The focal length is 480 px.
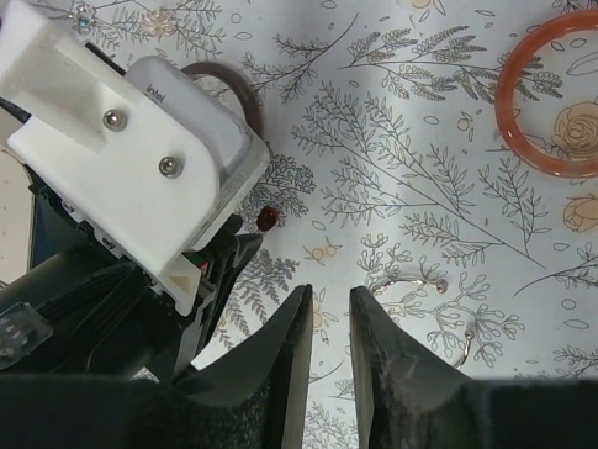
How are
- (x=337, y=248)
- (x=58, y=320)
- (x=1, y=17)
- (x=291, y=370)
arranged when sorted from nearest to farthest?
1. (x=291, y=370)
2. (x=1, y=17)
3. (x=58, y=320)
4. (x=337, y=248)

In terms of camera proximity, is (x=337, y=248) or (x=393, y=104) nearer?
(x=393, y=104)

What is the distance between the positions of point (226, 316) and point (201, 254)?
0.174 metres

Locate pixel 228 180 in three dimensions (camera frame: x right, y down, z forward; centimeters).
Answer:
(-1.8, -1.2, 12.9)

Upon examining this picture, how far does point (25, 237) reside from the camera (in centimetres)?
35.8

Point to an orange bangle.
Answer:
(512,102)

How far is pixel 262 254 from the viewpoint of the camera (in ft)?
1.025

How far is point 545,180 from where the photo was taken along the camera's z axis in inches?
9.10

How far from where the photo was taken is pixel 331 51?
0.267 meters

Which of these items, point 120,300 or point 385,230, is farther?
point 385,230

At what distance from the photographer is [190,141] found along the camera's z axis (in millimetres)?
124

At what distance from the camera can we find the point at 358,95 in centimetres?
26.5

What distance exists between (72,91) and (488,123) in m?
0.192

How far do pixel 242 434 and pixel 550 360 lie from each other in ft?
0.809

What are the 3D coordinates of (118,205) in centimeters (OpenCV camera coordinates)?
(-4.5, -0.5, 12.5)

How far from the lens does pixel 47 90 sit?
11.7cm

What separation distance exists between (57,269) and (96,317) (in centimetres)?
2.5

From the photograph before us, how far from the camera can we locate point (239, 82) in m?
0.287
